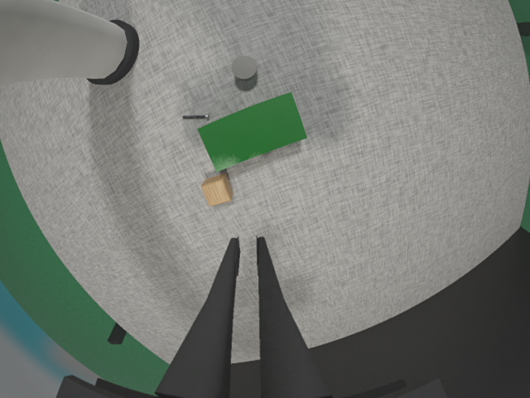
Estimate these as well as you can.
horizontal and vertical TCP correction for the cylinder - Left: 0.2 inches, then up: 5.1 inches
tool tip to point <341, 379> along axis - 0.4 inches
gripper-frame offset to the block at <252, 131> - Right: 0.1 inches, then up: 2.5 inches, then forward: 3.9 inches
sideways alignment to the bolt - Left: 2.5 inches
the cube at <217, 190> left or right of hand - Left
lateral correction for point <341, 379> - Right
lateral move to align with point <122, 230> - Left: 8.5 inches
